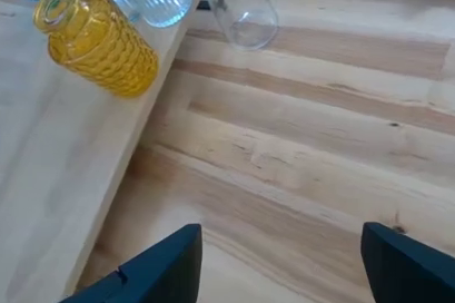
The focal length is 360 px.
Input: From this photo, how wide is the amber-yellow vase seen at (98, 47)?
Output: To fit around the amber-yellow vase seen at (98, 47), the fingers should spread 67 mm.
